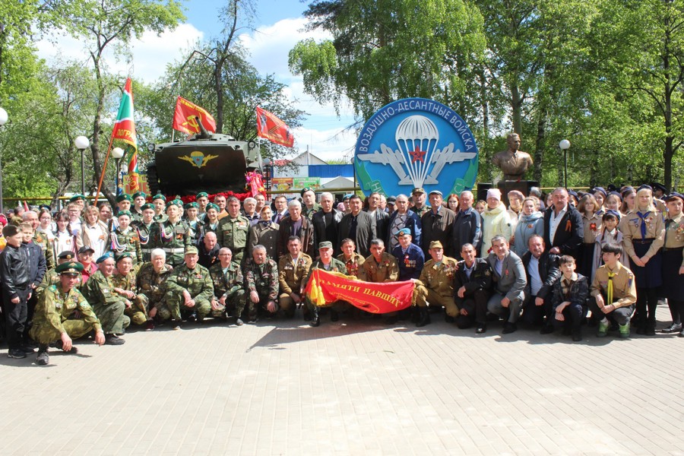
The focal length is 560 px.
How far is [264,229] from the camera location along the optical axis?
850 centimetres

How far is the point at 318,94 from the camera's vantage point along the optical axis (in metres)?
22.1

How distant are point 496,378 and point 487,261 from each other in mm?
2442

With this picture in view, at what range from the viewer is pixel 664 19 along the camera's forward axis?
18688 millimetres

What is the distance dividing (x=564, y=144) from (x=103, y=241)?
1687cm

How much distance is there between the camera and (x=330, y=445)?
150 inches

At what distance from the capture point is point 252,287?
307 inches

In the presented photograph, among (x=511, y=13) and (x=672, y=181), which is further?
(x=672, y=181)

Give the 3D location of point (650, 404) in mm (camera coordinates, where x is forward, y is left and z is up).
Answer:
(4438, -2452, -1402)

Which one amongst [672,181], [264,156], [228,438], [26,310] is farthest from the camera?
[672,181]

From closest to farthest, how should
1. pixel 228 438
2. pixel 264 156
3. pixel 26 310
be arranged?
pixel 228 438, pixel 26 310, pixel 264 156

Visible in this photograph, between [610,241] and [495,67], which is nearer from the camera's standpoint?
[610,241]

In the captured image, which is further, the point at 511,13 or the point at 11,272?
the point at 511,13

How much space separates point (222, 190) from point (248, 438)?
34.6 feet

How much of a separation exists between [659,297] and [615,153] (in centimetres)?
1598

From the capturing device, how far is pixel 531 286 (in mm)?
7117

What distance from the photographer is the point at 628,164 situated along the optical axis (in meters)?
26.8

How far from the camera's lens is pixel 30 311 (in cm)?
671

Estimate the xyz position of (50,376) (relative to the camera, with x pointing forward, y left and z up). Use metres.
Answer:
(5.57, 2.90, -1.48)

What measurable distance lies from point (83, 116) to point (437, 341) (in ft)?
98.8

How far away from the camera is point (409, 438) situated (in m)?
3.92

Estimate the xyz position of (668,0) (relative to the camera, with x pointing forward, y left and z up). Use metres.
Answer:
(19.45, -11.36, 7.92)

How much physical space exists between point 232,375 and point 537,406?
282cm
